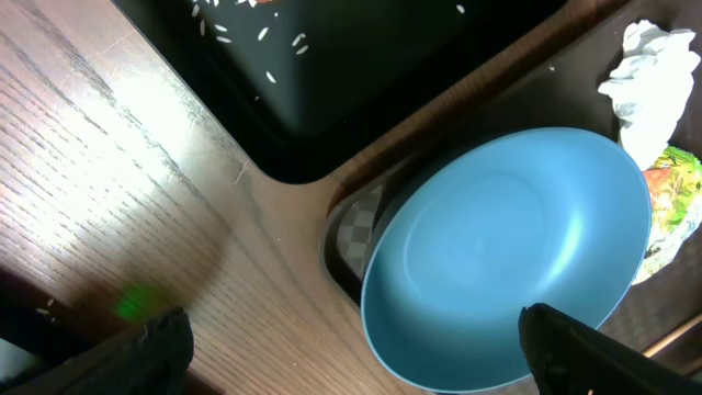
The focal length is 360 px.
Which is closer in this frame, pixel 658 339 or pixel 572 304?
pixel 572 304

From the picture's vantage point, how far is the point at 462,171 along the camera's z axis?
0.777 ft

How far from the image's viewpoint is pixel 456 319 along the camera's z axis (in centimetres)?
28.8

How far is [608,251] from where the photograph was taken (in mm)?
256

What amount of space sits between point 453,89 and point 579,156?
92 millimetres

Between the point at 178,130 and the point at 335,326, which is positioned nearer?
the point at 178,130

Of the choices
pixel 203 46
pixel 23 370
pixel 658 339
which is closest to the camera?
pixel 203 46

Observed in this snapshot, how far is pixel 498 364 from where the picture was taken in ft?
0.903

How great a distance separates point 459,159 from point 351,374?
0.220m

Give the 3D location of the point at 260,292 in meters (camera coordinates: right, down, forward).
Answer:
(-0.066, 0.067, 0.253)

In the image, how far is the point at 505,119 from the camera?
9.20 inches

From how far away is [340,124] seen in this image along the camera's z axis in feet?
0.692

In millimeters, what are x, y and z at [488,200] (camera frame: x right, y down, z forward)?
(97, 2, 254)

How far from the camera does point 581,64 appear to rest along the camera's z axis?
230 millimetres

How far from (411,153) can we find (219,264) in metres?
0.146

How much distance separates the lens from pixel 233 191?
218 millimetres

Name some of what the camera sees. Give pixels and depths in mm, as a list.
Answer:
- black tray [362,77]: 204 mm

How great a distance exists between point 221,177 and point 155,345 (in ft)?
0.470
